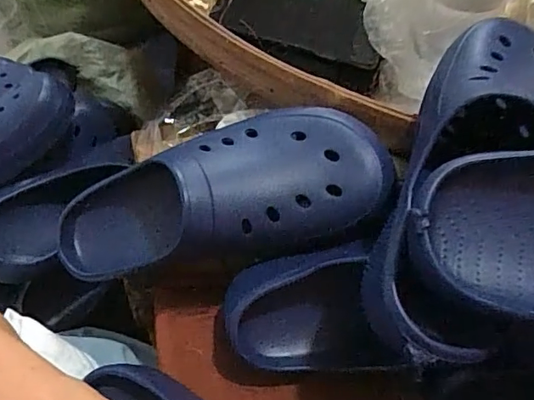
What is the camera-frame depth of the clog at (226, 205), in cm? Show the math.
Opposite edges: (58, 235), (392, 159)
True size across the line of sight ~ 27.7 cm
Size in pixels = sqrt((392 - 58)**2 + (235 - 159)**2) = 343 px
Focal length ~ 510 px
Distance = focal length * true size / size in pixels = 510 * 27.7 / 343 = 41.2 cm
